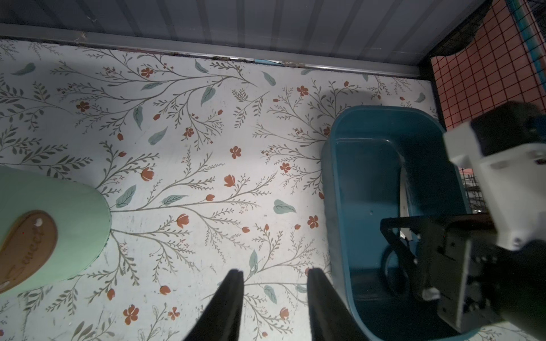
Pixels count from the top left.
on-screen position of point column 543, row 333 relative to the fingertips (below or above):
below
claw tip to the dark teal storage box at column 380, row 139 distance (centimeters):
28.2
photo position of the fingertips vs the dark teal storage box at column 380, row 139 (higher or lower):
lower
